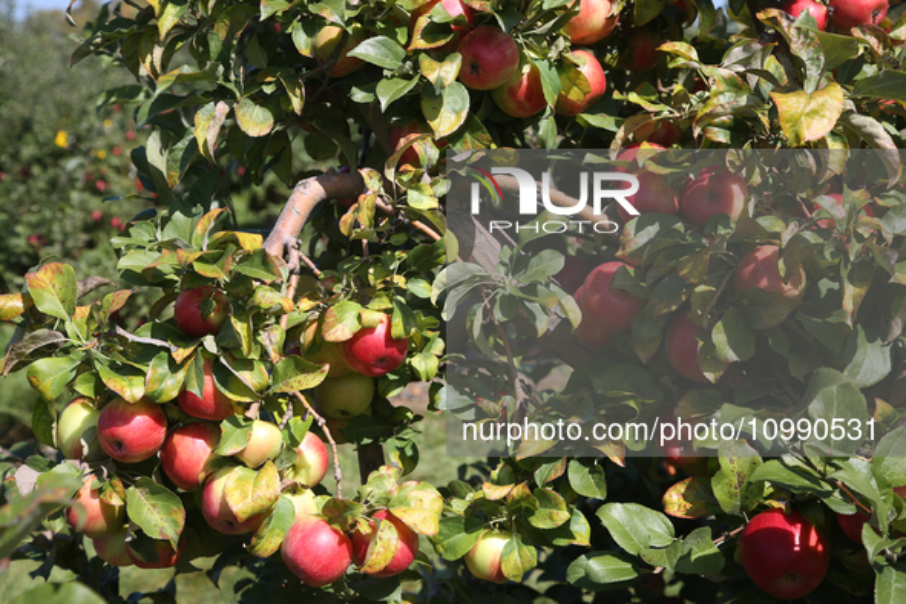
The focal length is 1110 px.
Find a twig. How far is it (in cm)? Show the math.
Position in the image: (328, 439)
Edge pixels: (301, 393), (342, 497)
Size in pixels = sqrt((342 - 301)^2 + (497 - 393)^2) = 112 px
Physical size ≈ 9.8 cm
Depth = focal length * physical size / size in pixels = 1110 * 9.8 / 112 = 97.1 cm
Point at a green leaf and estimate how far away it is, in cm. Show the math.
Position in the image: (636, 526)
Edge pixels: (598, 514), (672, 538)
Size in pixels = sqrt((672 - 598)^2 + (538 - 514)^2) = 78 px
Physical size ≈ 6.9 cm
Depth = focal length * physical size / size in pixels = 1110 * 6.9 / 78 = 98.2 cm
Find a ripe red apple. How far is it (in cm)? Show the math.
Position in the image: (784, 554)
Edge pixels: (748, 523), (819, 584)
Size in pixels = sqrt((819 - 748)^2 + (584 - 523)^2) = 94 px
Physical size ≈ 7.8 cm
Depth = focal length * physical size / size in pixels = 1110 * 7.8 / 94 = 92.1 cm
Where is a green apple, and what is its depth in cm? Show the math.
Position in the image: (80, 431)
Edge pixels: (75, 399), (85, 460)
Size in pixels = sqrt((85 - 75)^2 + (460 - 399)^2) = 62 px
Physical size ≈ 5.3 cm
Depth = focal length * physical size / size in pixels = 1110 * 5.3 / 62 = 94.9 cm
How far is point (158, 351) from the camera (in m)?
0.924
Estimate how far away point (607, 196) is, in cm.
104.1
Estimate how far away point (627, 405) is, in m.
1.013
